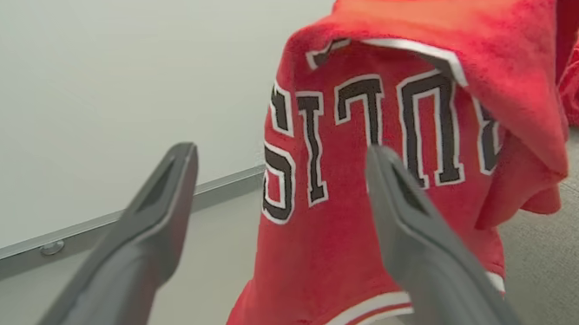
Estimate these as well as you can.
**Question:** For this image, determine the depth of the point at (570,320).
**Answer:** 437 mm

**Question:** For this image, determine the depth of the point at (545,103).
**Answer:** 147 mm

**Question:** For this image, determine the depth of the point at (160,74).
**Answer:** 628 mm

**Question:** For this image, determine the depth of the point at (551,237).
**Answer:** 438 mm

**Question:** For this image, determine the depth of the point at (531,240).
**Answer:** 452 mm

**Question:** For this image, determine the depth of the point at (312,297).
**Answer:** 210 mm

